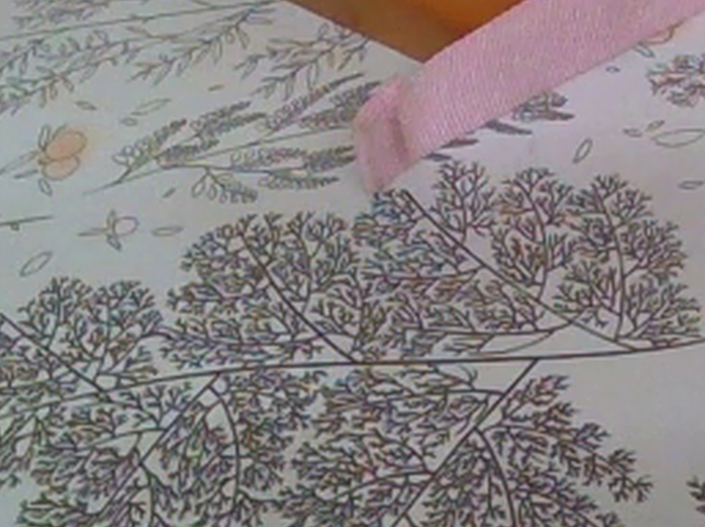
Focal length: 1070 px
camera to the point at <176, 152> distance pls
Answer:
About 26.2 cm
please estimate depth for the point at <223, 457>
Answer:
About 20.2 cm
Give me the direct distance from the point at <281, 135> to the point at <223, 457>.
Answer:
About 8.5 cm
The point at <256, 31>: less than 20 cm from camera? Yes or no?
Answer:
No
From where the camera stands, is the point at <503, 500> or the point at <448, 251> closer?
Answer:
The point at <503, 500>
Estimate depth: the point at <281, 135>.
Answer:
About 25.6 cm
